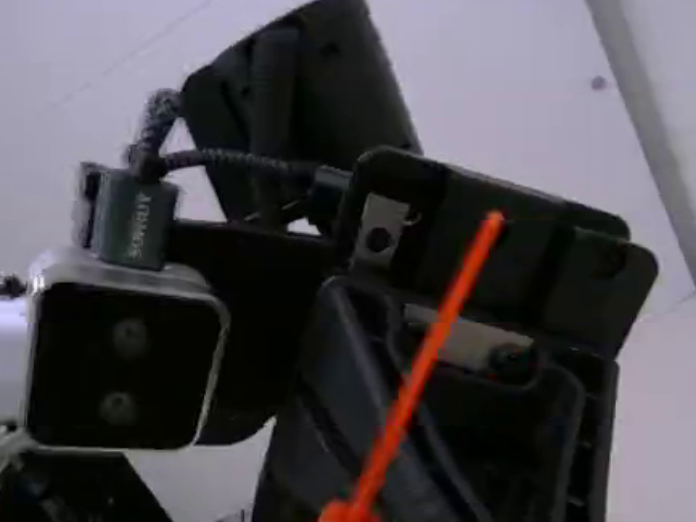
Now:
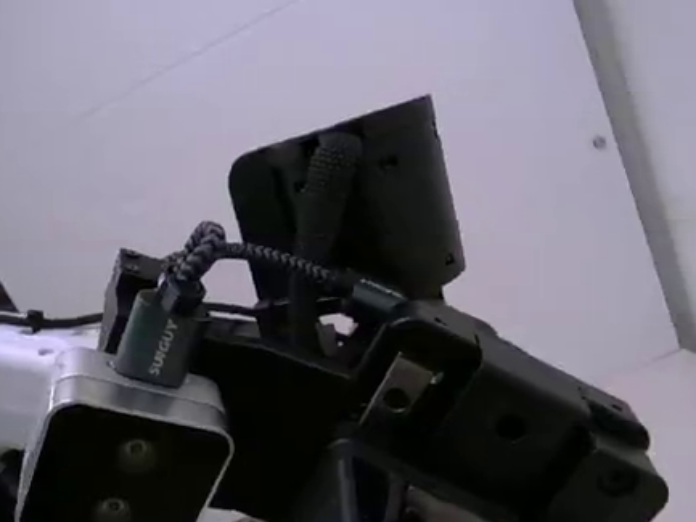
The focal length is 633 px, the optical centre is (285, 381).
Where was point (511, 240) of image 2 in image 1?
hidden
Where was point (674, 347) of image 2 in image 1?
[690, 292]
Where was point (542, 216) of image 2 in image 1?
[542, 164]
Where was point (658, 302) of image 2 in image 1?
[670, 244]
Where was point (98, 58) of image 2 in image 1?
[70, 40]
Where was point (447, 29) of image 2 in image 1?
out of view
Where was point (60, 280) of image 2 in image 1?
hidden
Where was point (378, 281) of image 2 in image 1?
moved
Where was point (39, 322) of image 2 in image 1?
moved
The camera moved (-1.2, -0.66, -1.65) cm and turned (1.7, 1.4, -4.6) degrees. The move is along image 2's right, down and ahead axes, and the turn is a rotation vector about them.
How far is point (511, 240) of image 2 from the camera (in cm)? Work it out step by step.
Match in image 1: hidden, so can't triangulate
Depth by eye ≈ 80.9 cm
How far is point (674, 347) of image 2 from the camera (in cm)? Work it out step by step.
Match in image 1: (690, 292)
Lens distortion: small
Without the rotation = (690, 292) rotated by (-1.7, -1.4, 4.6) degrees = (672, 344)
Parallax in y = 344 − 347 = -3 px, too small to triangulate
Depth by eye ≈ 85.6 cm
